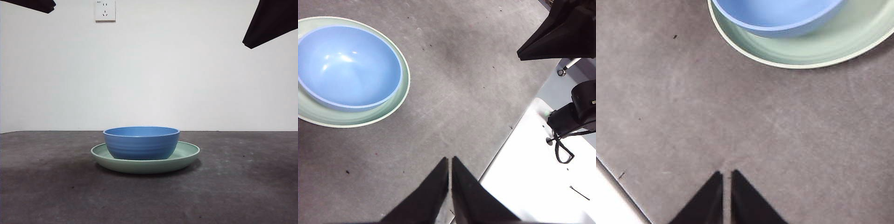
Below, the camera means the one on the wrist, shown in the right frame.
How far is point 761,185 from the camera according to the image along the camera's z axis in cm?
29.0

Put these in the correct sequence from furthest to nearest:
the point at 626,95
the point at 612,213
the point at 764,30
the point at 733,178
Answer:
the point at 626,95 > the point at 612,213 > the point at 764,30 > the point at 733,178

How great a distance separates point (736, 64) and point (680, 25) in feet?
0.285

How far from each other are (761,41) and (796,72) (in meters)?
0.049

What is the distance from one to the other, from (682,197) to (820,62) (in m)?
0.177

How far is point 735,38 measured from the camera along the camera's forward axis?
0.321 m

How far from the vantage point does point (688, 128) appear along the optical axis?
0.324 meters

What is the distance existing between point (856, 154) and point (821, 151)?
0.089 ft

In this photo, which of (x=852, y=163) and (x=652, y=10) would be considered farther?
(x=652, y=10)

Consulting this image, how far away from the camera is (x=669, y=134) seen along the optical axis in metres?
0.328

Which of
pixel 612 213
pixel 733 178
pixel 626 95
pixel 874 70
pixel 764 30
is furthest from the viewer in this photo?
pixel 626 95

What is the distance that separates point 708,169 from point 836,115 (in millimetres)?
125

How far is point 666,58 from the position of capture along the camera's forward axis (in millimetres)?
354

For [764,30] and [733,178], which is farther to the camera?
[764,30]

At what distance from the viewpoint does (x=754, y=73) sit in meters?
0.322

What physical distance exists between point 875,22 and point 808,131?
0.369 ft

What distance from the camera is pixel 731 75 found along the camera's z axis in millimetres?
328

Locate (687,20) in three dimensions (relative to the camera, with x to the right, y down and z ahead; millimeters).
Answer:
(-65, -102, 361)

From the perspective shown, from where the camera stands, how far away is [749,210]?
3.60 inches

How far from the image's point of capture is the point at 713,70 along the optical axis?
33.5 cm

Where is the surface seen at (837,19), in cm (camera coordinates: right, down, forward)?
(8.3, -8.3, 30.0)

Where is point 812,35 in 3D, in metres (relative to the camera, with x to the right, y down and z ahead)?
(0.062, -0.071, 0.304)
